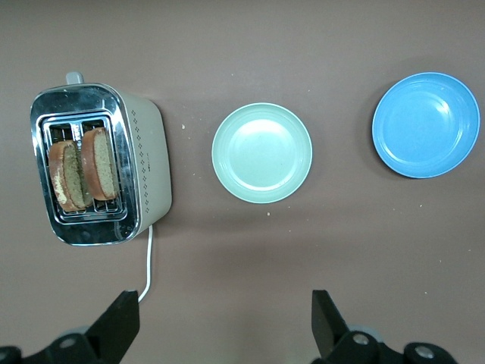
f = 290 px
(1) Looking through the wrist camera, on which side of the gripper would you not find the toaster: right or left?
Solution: right
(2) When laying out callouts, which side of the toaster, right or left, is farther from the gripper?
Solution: left
